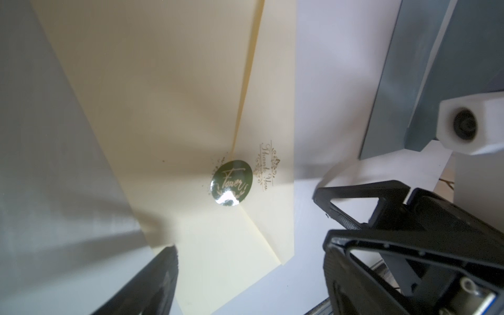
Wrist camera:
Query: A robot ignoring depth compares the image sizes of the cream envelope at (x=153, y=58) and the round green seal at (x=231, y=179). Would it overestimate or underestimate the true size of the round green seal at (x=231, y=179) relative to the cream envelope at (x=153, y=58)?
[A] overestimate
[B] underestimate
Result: [B]
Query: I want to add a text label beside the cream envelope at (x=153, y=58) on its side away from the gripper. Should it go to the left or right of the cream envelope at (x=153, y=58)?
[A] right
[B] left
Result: [B]
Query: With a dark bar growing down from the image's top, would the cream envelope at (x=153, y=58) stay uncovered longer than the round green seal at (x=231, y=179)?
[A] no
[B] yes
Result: [A]
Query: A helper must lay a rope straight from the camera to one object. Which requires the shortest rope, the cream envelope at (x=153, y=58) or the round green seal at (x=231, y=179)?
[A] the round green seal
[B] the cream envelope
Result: [B]
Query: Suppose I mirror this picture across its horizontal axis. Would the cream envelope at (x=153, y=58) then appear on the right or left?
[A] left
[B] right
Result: [A]
